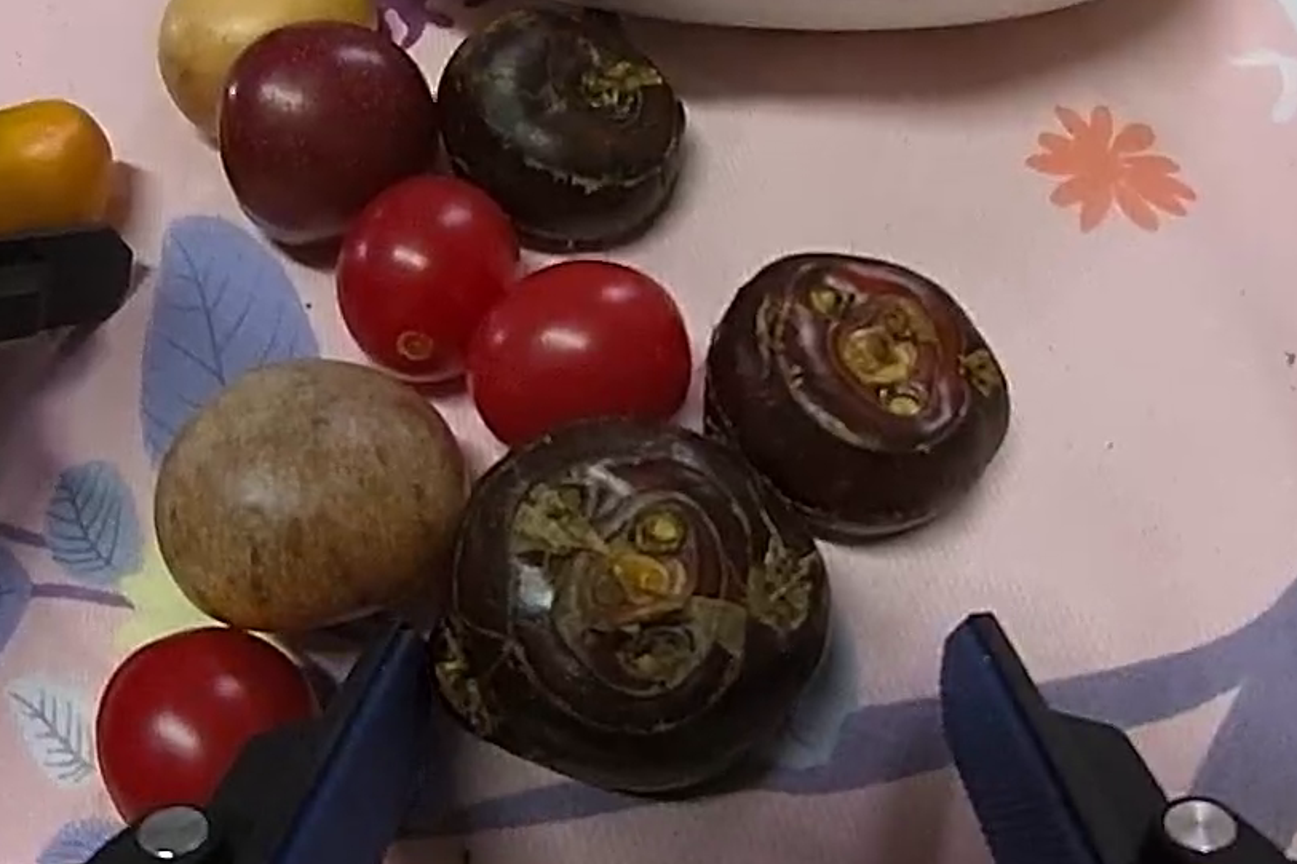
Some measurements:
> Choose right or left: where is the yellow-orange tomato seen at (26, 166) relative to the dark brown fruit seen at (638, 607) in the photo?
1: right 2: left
2
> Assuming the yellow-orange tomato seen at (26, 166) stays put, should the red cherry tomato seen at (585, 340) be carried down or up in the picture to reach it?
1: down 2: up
2
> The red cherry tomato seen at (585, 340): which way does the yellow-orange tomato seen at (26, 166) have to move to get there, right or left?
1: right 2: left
1
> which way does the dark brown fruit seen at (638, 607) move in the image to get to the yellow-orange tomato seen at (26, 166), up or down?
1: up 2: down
1
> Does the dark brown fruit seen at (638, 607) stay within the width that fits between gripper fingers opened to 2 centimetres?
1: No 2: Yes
1
